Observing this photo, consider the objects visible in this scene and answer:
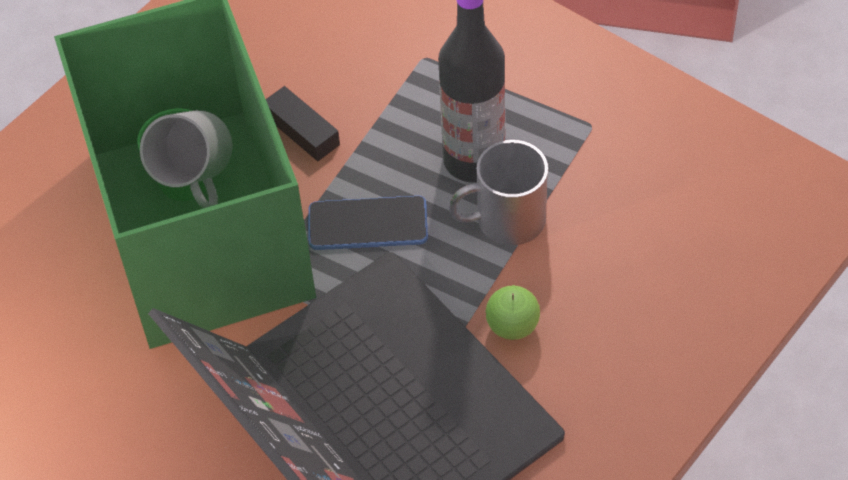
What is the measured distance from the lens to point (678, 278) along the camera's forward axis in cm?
206.4

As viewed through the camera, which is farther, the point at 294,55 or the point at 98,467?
the point at 294,55

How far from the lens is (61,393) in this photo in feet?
6.584

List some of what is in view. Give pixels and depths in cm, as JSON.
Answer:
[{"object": "laptop", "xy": [373, 387], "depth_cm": 197.9}, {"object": "mug", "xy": [508, 177], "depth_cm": 211.8}]

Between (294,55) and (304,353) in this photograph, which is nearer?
(304,353)

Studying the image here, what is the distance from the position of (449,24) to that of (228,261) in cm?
52.4

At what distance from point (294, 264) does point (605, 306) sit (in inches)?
14.19

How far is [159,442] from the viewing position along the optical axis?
1.966m

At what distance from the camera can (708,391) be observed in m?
1.976

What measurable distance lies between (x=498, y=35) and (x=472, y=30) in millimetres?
331

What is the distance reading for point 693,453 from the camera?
6.345 feet

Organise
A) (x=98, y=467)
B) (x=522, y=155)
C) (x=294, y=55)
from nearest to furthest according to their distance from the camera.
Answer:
(x=98, y=467) < (x=522, y=155) < (x=294, y=55)

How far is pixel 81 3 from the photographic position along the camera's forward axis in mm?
3448

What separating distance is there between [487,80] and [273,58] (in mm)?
387

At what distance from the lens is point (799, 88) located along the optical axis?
3.259 metres

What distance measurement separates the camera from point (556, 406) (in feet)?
6.473

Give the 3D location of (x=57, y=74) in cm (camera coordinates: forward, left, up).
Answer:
(334.7, 68.9, 31.1)

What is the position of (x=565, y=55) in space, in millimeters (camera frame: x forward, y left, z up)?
(2264, -180, 235)
